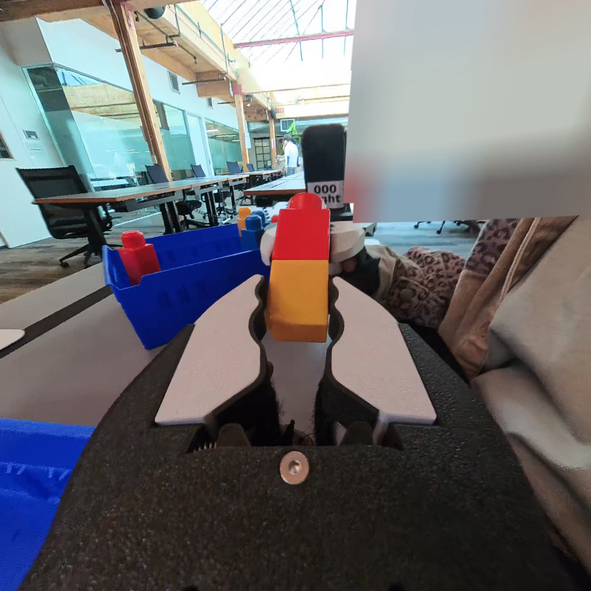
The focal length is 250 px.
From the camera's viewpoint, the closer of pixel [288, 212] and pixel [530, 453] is pixel [288, 212].
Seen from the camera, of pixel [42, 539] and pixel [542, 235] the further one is pixel [542, 235].
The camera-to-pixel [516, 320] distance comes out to 20.0 centimeters.
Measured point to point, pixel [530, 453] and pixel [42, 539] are 33.0 centimeters apart.
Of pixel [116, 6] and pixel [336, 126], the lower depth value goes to pixel [336, 126].
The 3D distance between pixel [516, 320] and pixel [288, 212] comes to 20.4 centimeters.
